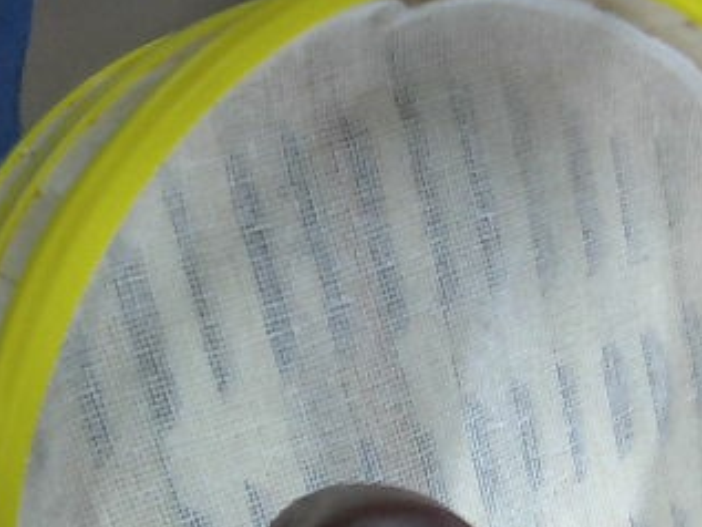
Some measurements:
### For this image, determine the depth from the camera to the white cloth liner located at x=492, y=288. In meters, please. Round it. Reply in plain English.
Close to 0.25 m.

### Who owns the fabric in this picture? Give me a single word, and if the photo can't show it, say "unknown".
Unknown

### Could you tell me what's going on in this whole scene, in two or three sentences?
The view looks closely down into a round container with a bright yellow rim, lined with thin white woven cloth. Rows of darker slots show through the cloth from underneath. A dark, reddish-brown rounded shape is partly visible at the bottom edge.

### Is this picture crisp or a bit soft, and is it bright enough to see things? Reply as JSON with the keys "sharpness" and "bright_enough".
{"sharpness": "a bit soft", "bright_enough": true}

